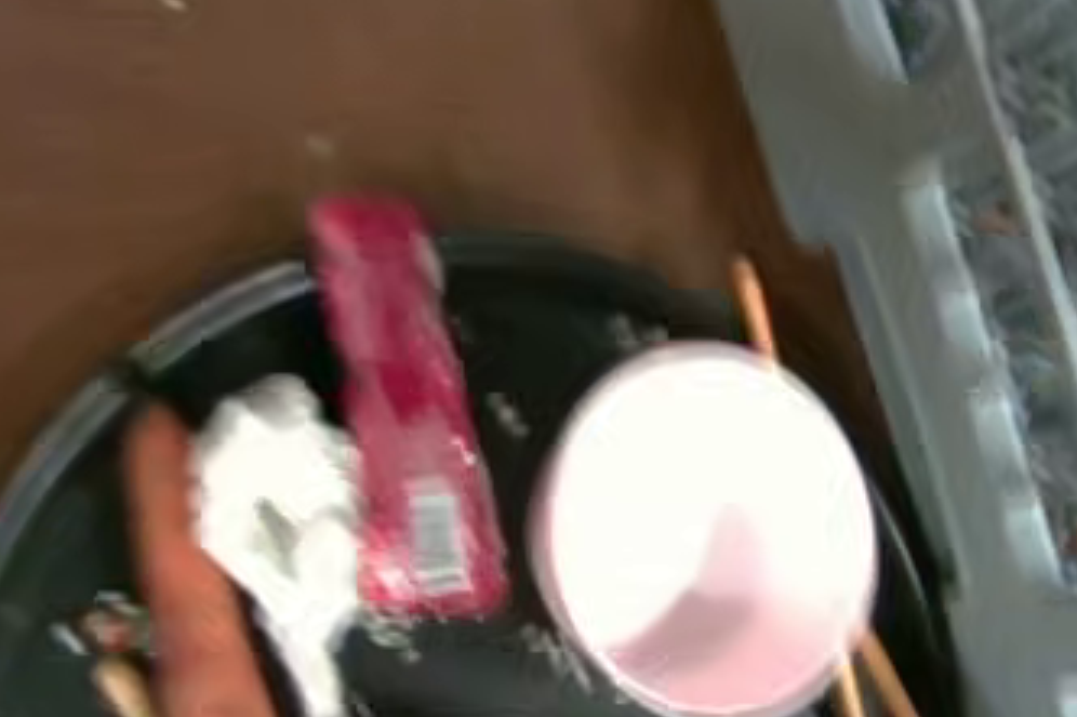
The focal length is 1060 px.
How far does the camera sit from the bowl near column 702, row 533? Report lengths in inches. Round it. 15 in
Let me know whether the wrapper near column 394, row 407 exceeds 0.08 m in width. no
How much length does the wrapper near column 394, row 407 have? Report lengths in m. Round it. 0.14 m
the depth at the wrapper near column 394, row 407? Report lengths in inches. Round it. 13 in
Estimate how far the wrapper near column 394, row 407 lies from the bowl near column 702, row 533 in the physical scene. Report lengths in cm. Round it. 13 cm
